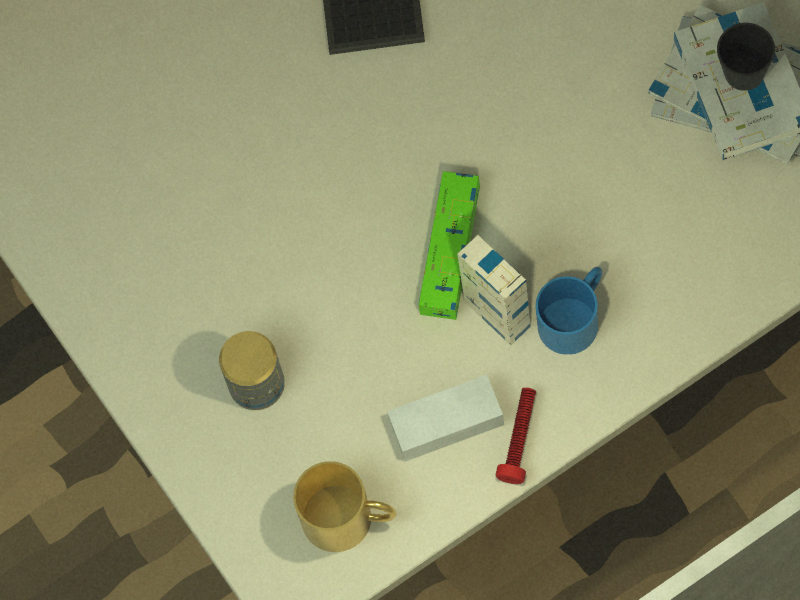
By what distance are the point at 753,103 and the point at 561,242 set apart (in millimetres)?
312

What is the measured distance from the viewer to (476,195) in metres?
4.401

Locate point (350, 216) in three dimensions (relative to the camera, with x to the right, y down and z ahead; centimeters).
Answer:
(-6.6, -11.1, 443.0)

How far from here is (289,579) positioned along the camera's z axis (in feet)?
13.999

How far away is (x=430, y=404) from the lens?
428.7 centimetres

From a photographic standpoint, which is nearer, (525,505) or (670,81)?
(670,81)

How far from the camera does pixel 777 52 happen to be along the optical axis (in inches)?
173.87

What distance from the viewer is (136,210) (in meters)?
4.454

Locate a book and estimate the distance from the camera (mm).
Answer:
[731, 106], 4395 mm

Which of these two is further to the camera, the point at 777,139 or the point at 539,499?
the point at 539,499

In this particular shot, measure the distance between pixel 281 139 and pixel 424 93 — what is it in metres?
0.202

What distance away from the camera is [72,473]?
5073 mm

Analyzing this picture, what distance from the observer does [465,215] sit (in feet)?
14.357

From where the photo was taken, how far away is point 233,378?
13.936ft

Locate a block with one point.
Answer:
(446, 418)

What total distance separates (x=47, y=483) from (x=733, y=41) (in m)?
1.344

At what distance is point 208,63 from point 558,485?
922 millimetres

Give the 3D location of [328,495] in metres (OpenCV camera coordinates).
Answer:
(-0.092, 0.252, 4.297)
